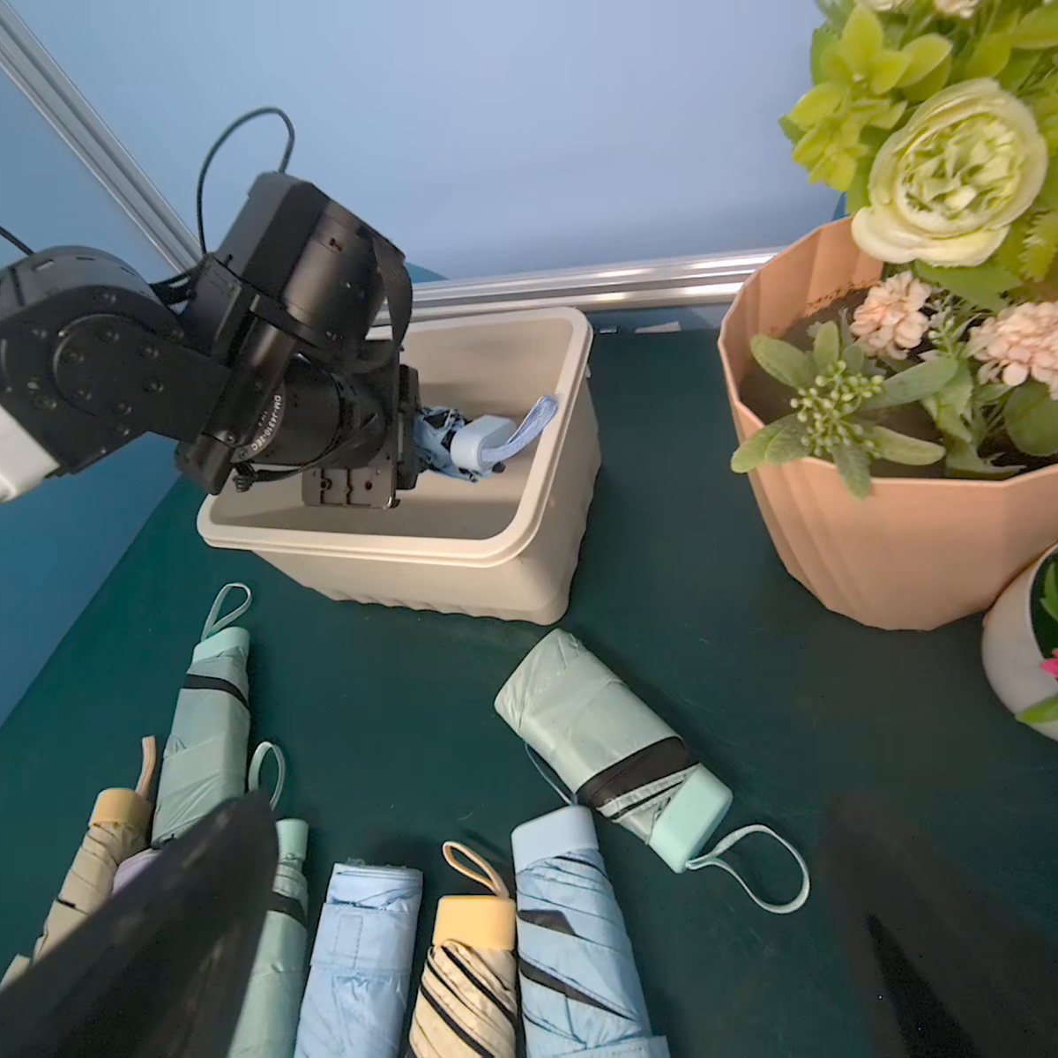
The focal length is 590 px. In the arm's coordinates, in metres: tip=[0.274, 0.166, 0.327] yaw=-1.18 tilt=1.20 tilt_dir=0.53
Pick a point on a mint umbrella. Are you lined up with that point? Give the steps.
Mint umbrella: at (607, 747)
Where the gripper would land if lowered vertically: (724, 992)
Error right in the image ≈ -0.047 m
Error up in the image ≈ 0.116 m
Image right, in the arm's axes = (cos(yaw), sin(yaw)) = (cos(-1.18), sin(-1.18)) = (0.381, -0.925)
Image up, in the arm's axes = (-sin(yaw), cos(yaw)) = (0.925, 0.381)
Move = error right · image right + error up · image up = -0.047 · (0.381, -0.925) + 0.116 · (0.925, 0.381) = (0.089, 0.088) m
Target = tip + move = (0.274, 0.166) + (0.089, 0.088) = (0.363, 0.254) m
Distance to move = √(0.089² + 0.088²) = 0.125 m
Lined up (within 0.02 m)? 0.125 ≥ 0.02, so no
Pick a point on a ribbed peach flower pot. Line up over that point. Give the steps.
Ribbed peach flower pot: at (927, 541)
Where the gripper would land if lowered vertically: (724, 992)
Error right in the image ≈ 0.136 m
Error up in the image ≈ 0.148 m
Image right, in the arm's axes = (cos(yaw), sin(yaw)) = (cos(-1.18), sin(-1.18)) = (0.381, -0.925)
Image up, in the arm's axes = (-sin(yaw), cos(yaw)) = (0.925, 0.381)
Move = error right · image right + error up · image up = 0.136 · (0.381, -0.925) + 0.148 · (0.925, 0.381) = (0.189, -0.069) m
Target = tip + move = (0.274, 0.166) + (0.189, -0.069) = (0.463, 0.097) m
Distance to move = √(0.189² + (-0.069)²) = 0.201 m
Lined up to begin with (within 0.02 m)? 0.201 ≥ 0.02, so no
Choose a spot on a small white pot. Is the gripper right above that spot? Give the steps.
Small white pot: at (1014, 655)
Where the gripper would land if lowered vertically: (724, 992)
Error right in the image ≈ 0.175 m
Error up in the image ≈ 0.121 m
Image right, in the arm's axes = (cos(yaw), sin(yaw)) = (cos(-1.18), sin(-1.18)) = (0.381, -0.925)
Image up, in the arm's axes = (-sin(yaw), cos(yaw)) = (0.925, 0.381)
Move = error right · image right + error up · image up = 0.175 · (0.381, -0.925) + 0.121 · (0.925, 0.381) = (0.179, -0.116) m
Target = tip + move = (0.274, 0.166) + (0.179, -0.116) = (0.453, 0.050) m
Distance to move = √(0.179² + (-0.116)²) = 0.213 m
Lined up (within 0.02 m)? 0.213 ≥ 0.02, so no
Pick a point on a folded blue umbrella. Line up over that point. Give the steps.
Folded blue umbrella: at (480, 441)
Where the gripper would land if lowered vertically: (724, 992)
Error right in the image ≈ -0.092 m
Error up in the image ≈ 0.264 m
Image right, in the arm's axes = (cos(yaw), sin(yaw)) = (cos(-1.18), sin(-1.18)) = (0.381, -0.925)
Image up, in the arm's axes = (-sin(yaw), cos(yaw)) = (0.925, 0.381)
Move = error right · image right + error up · image up = -0.092 · (0.381, -0.925) + 0.264 · (0.925, 0.381) = (0.209, 0.186) m
Target = tip + move = (0.274, 0.166) + (0.209, 0.186) = (0.483, 0.352) m
Distance to move = √(0.209² + 0.186²) = 0.280 m
Lined up to begin with (within 0.02 m)? 0.280 ≥ 0.02, so no
